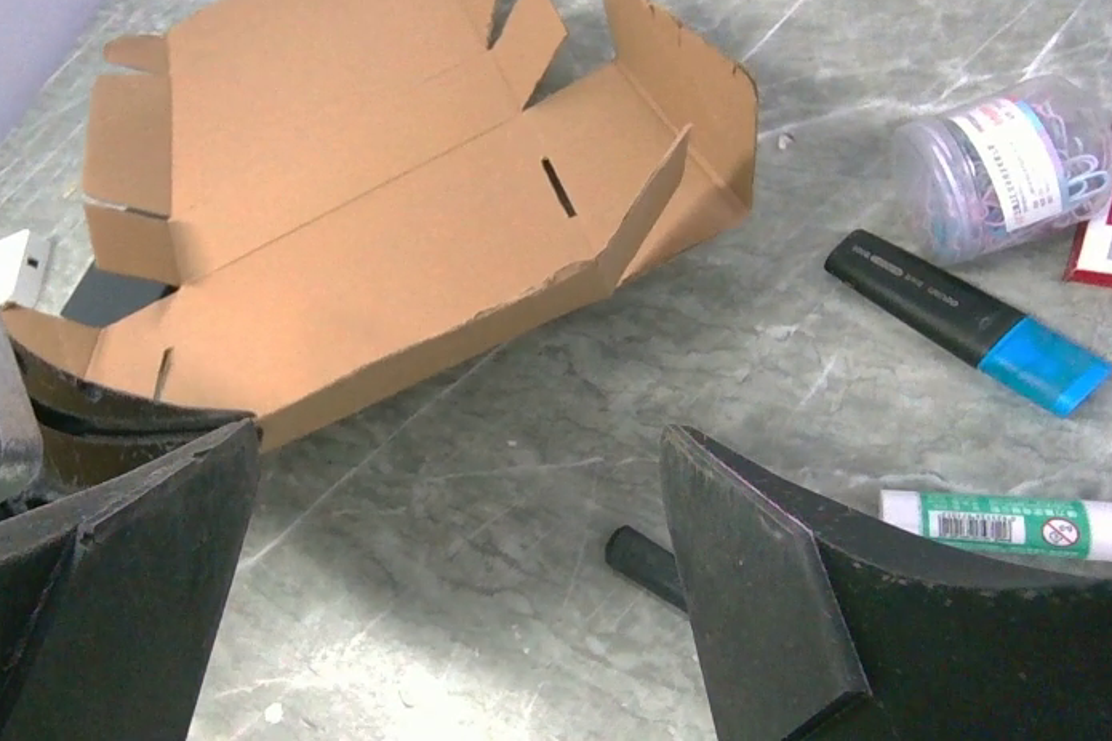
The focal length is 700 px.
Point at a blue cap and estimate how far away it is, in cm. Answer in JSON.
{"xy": [1050, 372], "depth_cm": 25.0}
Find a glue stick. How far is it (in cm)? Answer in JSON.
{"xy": [980, 524], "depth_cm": 24.1}
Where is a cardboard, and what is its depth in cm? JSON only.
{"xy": [376, 216], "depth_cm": 42.6}
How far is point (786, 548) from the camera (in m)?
0.09
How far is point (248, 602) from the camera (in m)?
0.38
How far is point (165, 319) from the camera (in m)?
0.46
